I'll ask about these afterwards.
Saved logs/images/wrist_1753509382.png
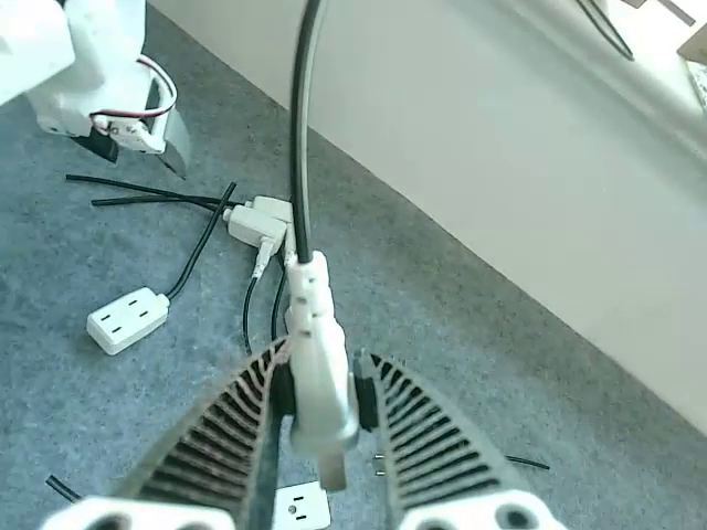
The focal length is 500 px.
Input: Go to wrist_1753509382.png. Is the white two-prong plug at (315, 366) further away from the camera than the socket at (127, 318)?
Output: No
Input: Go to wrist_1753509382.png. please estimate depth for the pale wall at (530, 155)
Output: Around 515mm
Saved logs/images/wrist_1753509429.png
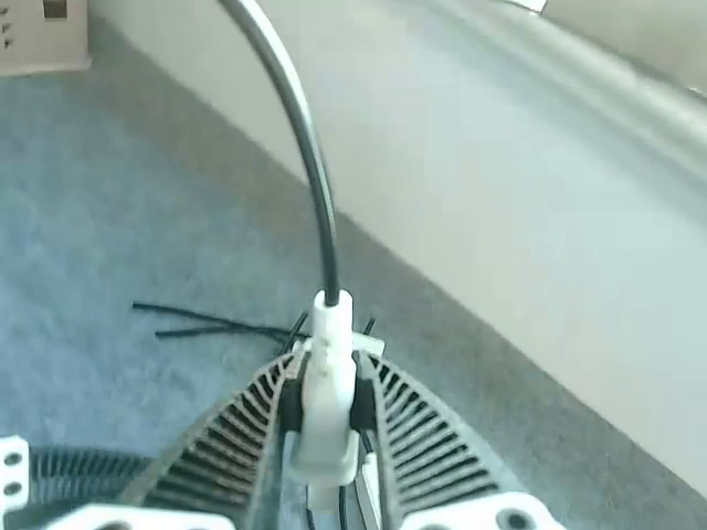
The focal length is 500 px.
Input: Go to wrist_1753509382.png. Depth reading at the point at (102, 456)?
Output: Around 326mm
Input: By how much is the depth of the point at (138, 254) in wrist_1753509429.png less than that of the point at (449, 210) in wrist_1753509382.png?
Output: 163mm
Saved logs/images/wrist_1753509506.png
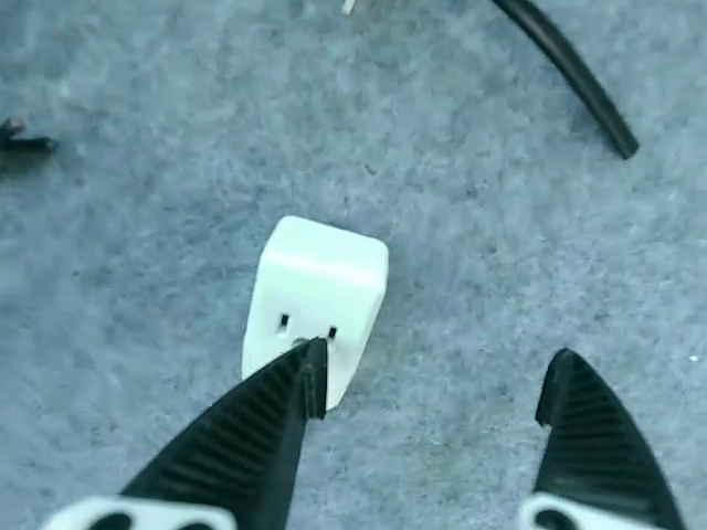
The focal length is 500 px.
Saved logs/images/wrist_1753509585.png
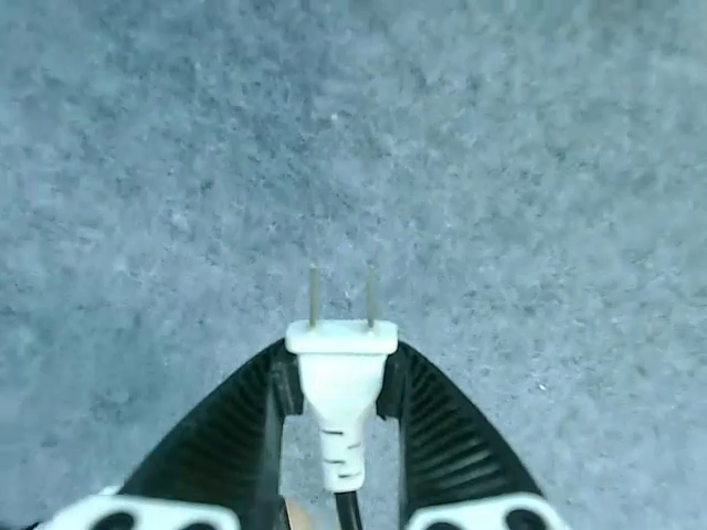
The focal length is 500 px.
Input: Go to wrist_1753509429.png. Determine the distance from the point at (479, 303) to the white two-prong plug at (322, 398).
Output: Around 437mm
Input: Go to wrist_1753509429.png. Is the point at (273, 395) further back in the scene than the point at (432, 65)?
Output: No
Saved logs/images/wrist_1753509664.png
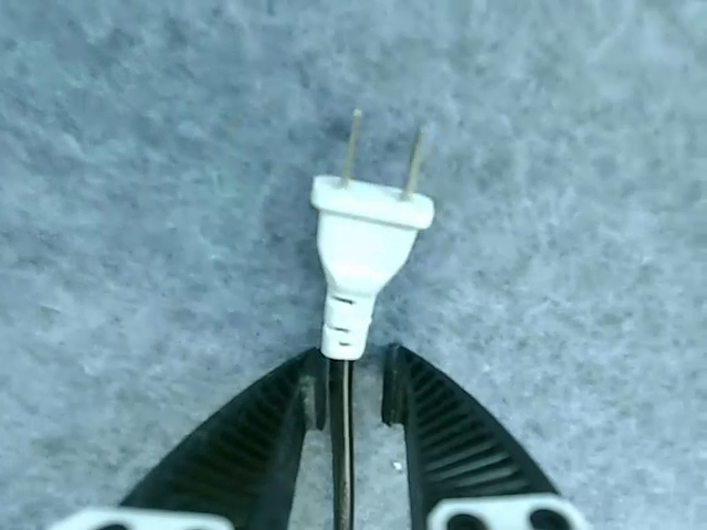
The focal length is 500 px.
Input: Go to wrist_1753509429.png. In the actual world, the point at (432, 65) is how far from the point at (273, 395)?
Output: Around 414mm
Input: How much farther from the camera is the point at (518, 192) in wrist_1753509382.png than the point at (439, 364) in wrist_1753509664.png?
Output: 420mm
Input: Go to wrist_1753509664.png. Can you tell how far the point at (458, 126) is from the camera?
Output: Around 100mm
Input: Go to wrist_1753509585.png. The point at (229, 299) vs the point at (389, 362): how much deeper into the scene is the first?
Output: Around 55mm
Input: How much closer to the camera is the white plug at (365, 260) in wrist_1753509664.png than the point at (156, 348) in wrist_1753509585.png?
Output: 78mm
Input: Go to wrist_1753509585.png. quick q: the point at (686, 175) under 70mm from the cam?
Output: No
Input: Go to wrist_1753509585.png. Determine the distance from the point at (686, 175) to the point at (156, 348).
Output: Around 191mm
